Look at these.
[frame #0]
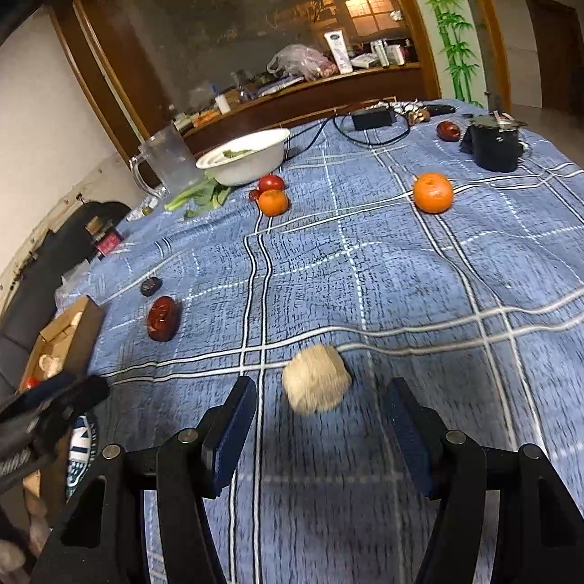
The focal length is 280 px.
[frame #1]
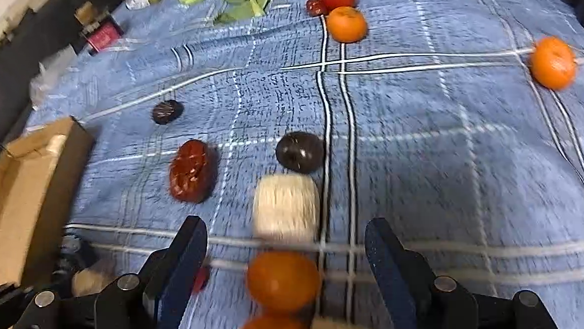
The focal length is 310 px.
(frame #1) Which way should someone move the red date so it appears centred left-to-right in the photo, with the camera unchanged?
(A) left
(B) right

(B) right

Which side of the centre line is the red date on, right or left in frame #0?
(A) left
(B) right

(B) right

